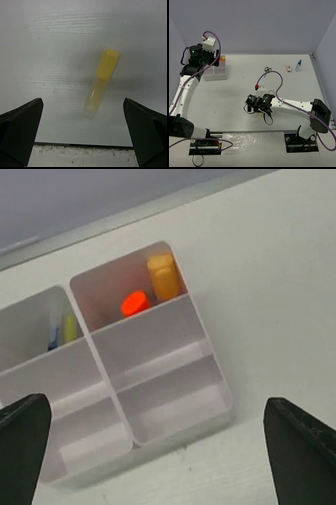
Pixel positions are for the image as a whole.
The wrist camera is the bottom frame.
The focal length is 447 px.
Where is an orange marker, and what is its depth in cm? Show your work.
Position in the image: (135, 302)
Edge pixels: (121, 308), (147, 298)
Size in pixels = √((147 - 121)² + (308 - 298)²) = 28 px
Actual size ≈ 2.7 cm
Distance from the camera = focal length × actual size / size in pixels = 447 × 2.7 / 28 = 43.1 cm
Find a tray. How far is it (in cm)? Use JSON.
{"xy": [212, 403], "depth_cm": 46.2}
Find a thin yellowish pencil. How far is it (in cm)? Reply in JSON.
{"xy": [71, 326], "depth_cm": 41.0}
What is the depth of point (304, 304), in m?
0.482
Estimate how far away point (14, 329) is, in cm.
40.4
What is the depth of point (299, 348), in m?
0.468
